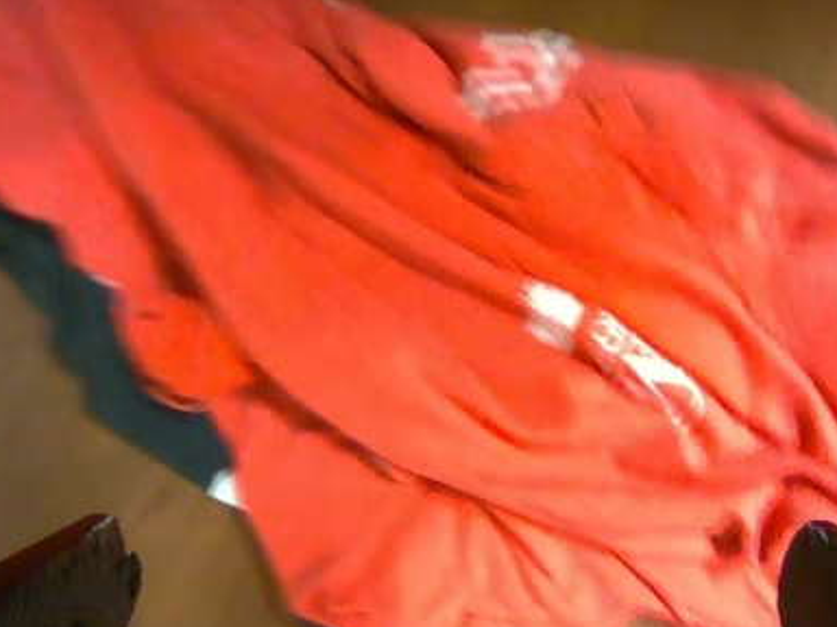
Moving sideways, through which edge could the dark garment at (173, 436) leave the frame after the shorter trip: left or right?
left
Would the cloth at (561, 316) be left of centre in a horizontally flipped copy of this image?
yes
